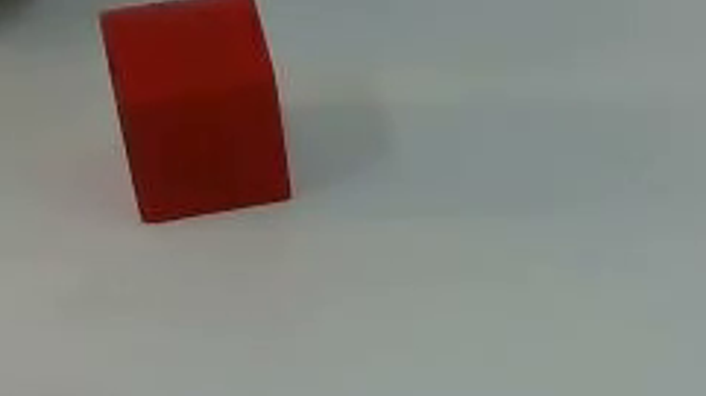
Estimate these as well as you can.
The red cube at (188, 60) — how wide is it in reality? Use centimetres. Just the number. 4.7
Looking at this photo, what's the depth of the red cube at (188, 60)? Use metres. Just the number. 0.537
